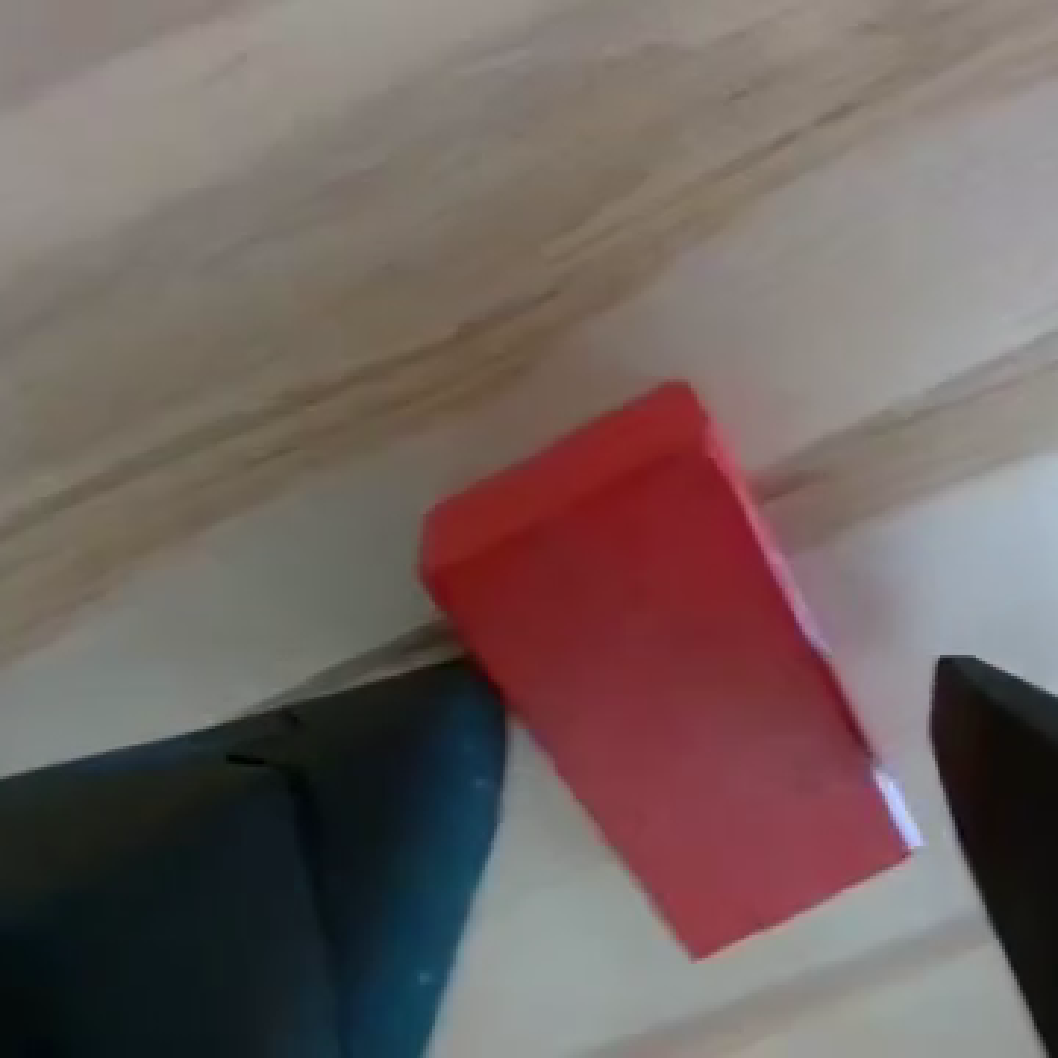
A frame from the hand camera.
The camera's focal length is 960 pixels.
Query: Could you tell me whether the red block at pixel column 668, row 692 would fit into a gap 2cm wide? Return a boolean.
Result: false
